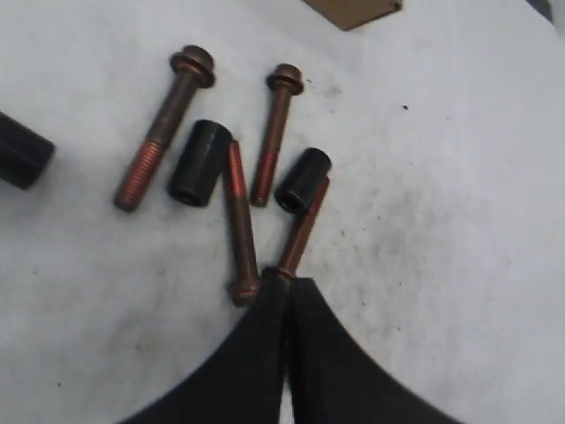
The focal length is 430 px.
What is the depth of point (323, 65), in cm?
26.6
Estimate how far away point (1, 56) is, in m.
0.146
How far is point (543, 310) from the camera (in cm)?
48.0
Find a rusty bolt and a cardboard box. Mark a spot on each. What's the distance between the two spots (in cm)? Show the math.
Rusty bolt: pixel (242, 291), depth ~ 19.2 cm
Cardboard box: pixel (348, 13), depth ~ 26.6 cm
Gap in the image plane ~ 16.2 cm
Depth gap = 26.6 - 19.2 = 7.4 cm
Distance = sqrt(gap in the image plane**2 + depth gap**2) = sqrt(16.2**2 + 7.4**2) = 17.8 cm
